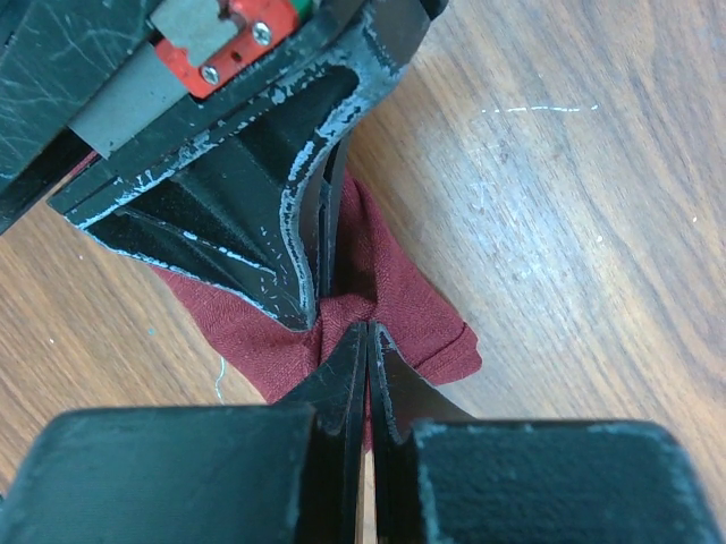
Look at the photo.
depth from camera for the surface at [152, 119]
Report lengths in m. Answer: 0.066
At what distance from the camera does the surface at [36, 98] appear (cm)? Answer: 6.4
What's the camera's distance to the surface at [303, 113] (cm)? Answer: 8.0
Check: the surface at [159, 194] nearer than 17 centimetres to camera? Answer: yes
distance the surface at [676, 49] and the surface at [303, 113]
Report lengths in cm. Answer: 16.4
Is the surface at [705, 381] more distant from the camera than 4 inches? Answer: yes
